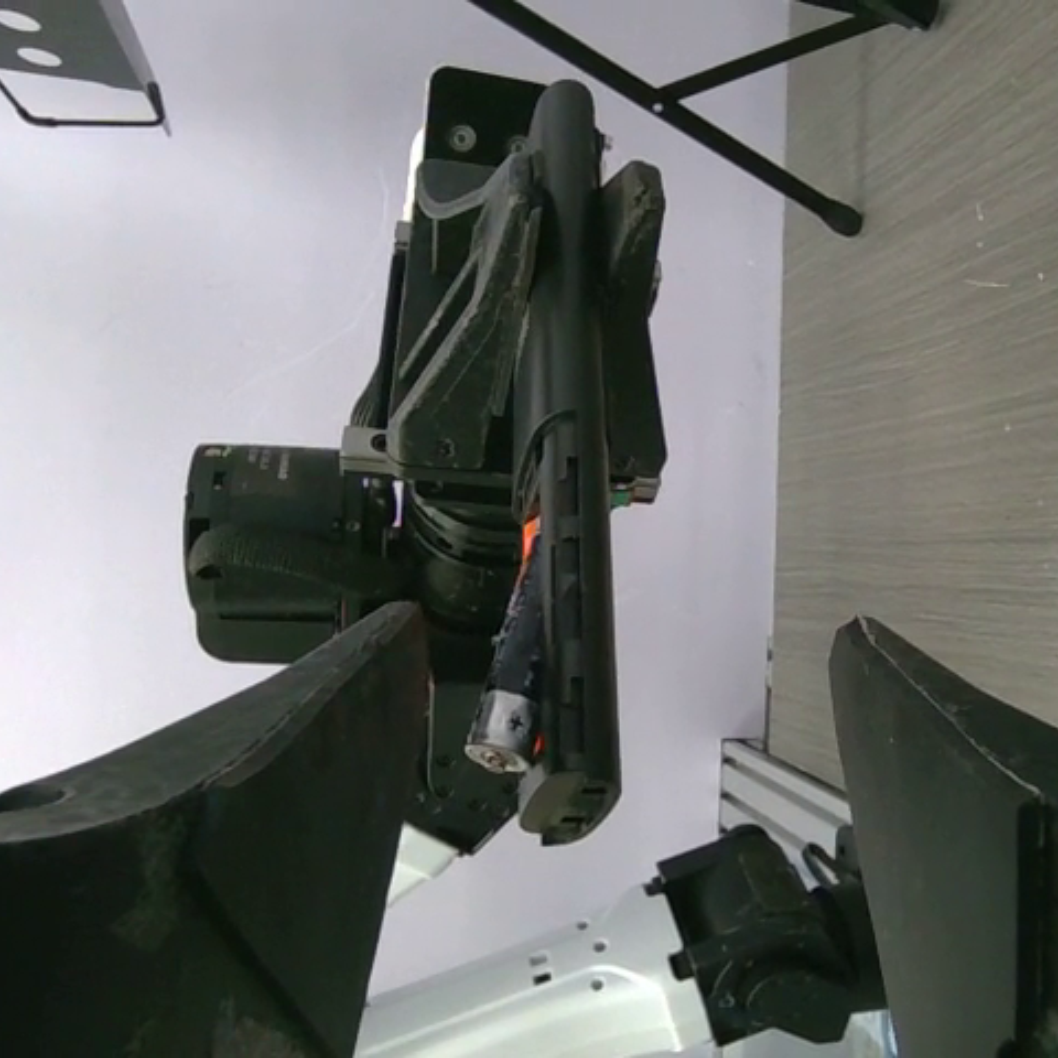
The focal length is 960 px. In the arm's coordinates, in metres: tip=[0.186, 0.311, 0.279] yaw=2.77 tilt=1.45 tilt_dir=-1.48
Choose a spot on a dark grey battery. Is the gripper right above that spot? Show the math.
Dark grey battery: at (501, 739)
Where the gripper would land: (627, 639)
Gap right in the image ~ 0.004 m
Gap up in the image ~ -0.015 m
Image right, in the arm's axes = (cos(yaw), sin(yaw)) = (cos(2.77), sin(2.77)) = (-0.932, 0.363)
Image up, in the arm's axes = (-sin(yaw), cos(yaw)) = (-0.363, -0.932)
Move = gap right * image right + gap up * image up = 0.004 * (-0.932, 0.363) + (-0.015) * (-0.363, -0.932) = (0.002, 0.015) m
New position = tip + move = (0.186, 0.311) + (0.002, 0.015) = (0.188, 0.326) m
Distance to move = sqrt(0.002**2 + 0.015**2) = 0.015 m
Lined up (within 0.02 m)? 0.015 < 0.02, so yes
